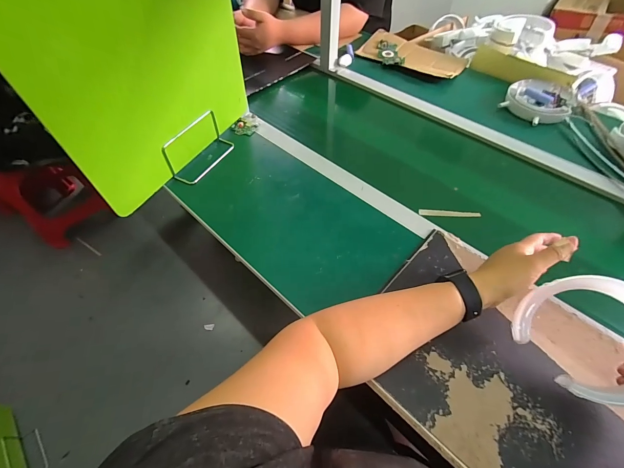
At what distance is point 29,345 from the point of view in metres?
1.12

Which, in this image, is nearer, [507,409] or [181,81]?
[507,409]

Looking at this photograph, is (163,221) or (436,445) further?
(163,221)

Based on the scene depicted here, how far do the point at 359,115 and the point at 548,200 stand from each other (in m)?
0.44

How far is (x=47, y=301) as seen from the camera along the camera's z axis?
47.09 inches

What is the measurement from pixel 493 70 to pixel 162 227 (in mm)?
1418

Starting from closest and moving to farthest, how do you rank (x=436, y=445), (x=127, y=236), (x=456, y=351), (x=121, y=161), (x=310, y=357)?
(x=310, y=357) < (x=436, y=445) < (x=456, y=351) < (x=121, y=161) < (x=127, y=236)

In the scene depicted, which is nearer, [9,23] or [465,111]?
[9,23]

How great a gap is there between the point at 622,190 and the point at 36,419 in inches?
70.36

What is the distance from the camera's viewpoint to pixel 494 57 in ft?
2.75

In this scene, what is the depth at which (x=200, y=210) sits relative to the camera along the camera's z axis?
544mm

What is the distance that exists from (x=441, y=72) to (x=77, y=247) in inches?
62.70

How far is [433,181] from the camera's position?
24.33 inches

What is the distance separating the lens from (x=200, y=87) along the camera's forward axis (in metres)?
0.56

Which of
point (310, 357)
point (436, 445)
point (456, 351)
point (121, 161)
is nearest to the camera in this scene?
point (310, 357)

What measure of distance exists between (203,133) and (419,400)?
2.020ft

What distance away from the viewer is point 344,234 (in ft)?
1.73

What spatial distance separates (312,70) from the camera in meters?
0.89

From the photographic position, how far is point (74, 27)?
0.36 meters

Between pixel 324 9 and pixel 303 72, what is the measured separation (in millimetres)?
164

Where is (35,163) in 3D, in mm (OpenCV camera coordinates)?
(-1058, -270, 1119)

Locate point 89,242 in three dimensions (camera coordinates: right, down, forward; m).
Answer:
(-1.026, 0.039, 1.347)

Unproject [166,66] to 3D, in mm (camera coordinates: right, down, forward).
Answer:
(-242, -278, 488)
